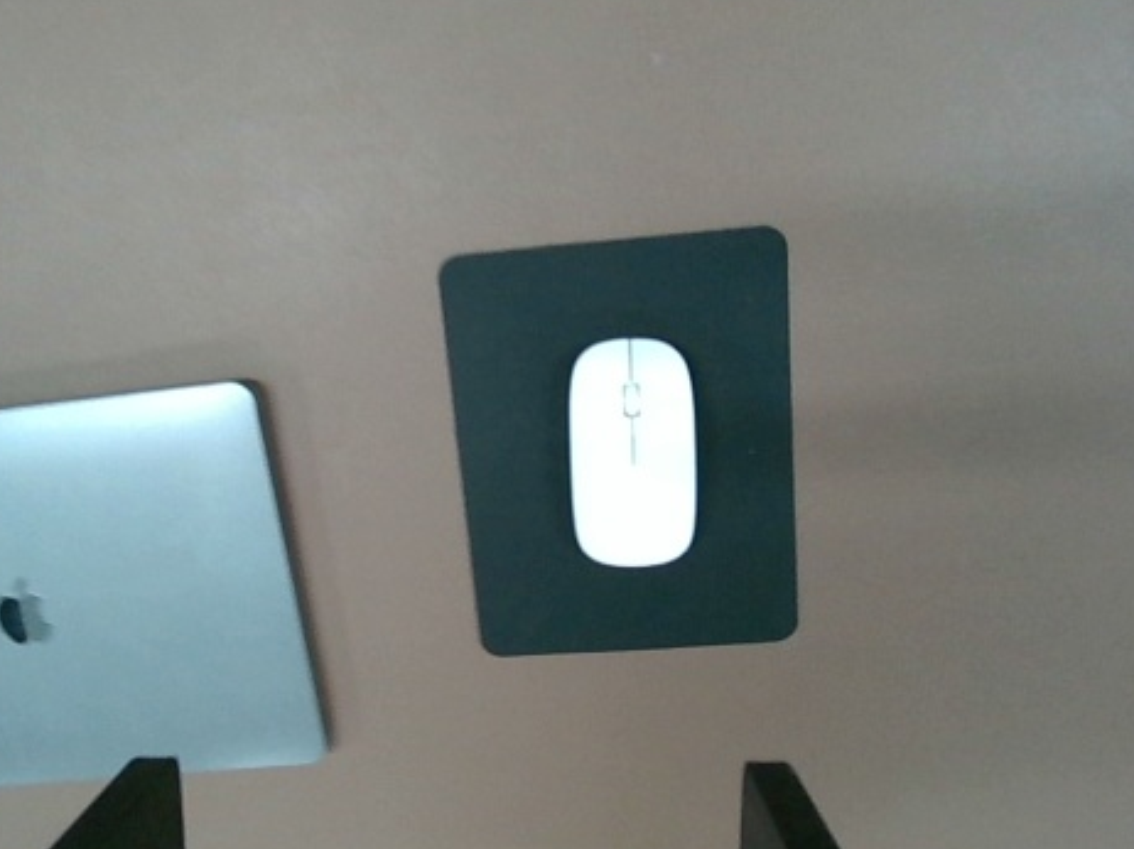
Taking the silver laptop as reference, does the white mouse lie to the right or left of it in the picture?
Right.
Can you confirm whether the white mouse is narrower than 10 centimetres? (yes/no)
Yes.
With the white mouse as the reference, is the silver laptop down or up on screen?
Down.
